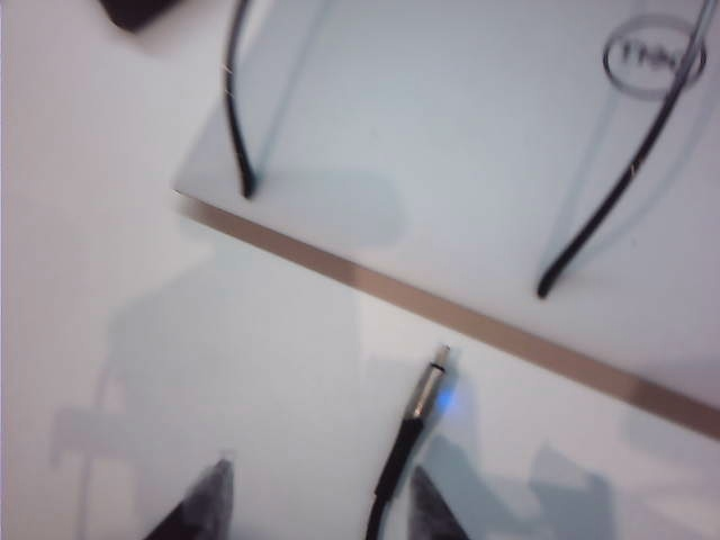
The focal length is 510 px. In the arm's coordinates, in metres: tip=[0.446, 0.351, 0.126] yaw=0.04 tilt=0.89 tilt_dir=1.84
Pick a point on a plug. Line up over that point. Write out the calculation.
Plug: at (426, 388)
Going straight down, the gripper lands at: (406, 453)
Gap right in the picture ≈ 0.006 m
Gap up in the picture ≈ 0.021 m
Picture right, in the arm's axes = (cos(yaw), sin(yaw)) = (cos(0.04), sin(0.04)) = (0.999, 0.040)
Picture up, in the arm's axes = (-sin(yaw), cos(yaw)) = (-0.040, 0.999)
Move = gap right × picture right + gap up × picture up = 0.006 × (0.999, 0.040) + 0.021 × (-0.040, 0.999) = (0.005, 0.021) m
New position = tip + move = (0.446, 0.351) + (0.005, 0.021) = (0.451, 0.372) m
Length of the move = √(0.005² + 0.021²) = 0.022 m
Lined up before moving (within 0.02 m)? 0.022 ≥ 0.02, so no
